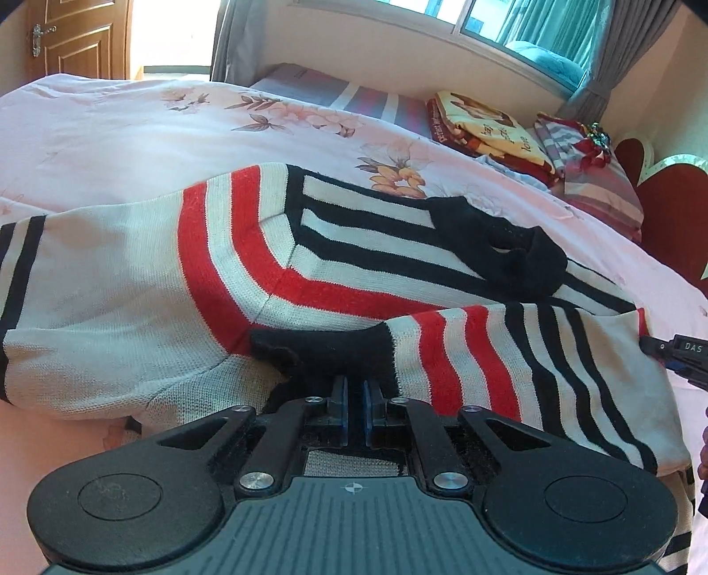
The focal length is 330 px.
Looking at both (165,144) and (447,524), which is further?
(165,144)

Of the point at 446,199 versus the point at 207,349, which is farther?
the point at 446,199

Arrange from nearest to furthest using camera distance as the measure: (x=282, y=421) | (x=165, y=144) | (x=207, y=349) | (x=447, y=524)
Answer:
(x=447, y=524), (x=282, y=421), (x=207, y=349), (x=165, y=144)

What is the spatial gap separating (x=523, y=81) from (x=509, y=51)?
190 millimetres

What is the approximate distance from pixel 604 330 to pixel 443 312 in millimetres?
174

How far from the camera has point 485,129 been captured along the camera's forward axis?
1.061 m

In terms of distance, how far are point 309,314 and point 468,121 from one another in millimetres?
1207

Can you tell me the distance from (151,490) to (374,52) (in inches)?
73.30

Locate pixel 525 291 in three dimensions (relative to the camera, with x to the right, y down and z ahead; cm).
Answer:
(14.1, -1.2, 24.9)

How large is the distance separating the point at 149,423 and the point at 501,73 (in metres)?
1.960

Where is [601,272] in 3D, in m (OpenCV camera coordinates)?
(0.305, -0.042, 0.325)

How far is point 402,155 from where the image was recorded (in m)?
0.338

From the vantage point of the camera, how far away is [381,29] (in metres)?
1.233

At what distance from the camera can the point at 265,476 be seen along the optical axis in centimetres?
6.2

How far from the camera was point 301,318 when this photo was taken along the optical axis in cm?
17.8

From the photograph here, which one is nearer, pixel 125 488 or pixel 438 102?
pixel 125 488

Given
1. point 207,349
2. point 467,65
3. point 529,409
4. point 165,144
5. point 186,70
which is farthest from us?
point 186,70

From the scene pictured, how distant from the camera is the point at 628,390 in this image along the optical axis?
201 mm

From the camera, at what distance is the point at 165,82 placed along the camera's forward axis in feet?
1.139

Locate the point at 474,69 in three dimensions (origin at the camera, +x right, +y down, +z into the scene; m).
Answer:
(0.626, -1.243, 1.323)

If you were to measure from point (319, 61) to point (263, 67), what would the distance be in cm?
32.0

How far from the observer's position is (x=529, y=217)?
1.099ft

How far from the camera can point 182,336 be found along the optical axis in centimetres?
15.1
